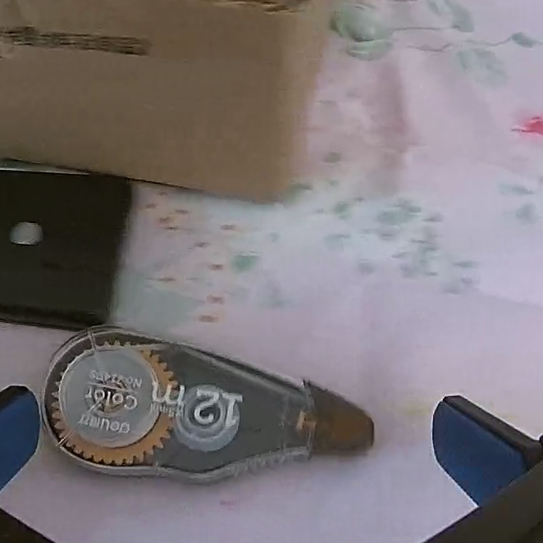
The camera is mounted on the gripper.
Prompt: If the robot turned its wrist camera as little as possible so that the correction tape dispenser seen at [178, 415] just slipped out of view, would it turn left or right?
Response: right

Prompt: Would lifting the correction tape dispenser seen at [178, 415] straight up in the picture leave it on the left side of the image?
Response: yes

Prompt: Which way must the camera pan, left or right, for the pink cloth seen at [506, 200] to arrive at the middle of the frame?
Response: right

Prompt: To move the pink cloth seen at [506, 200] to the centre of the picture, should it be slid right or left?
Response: left

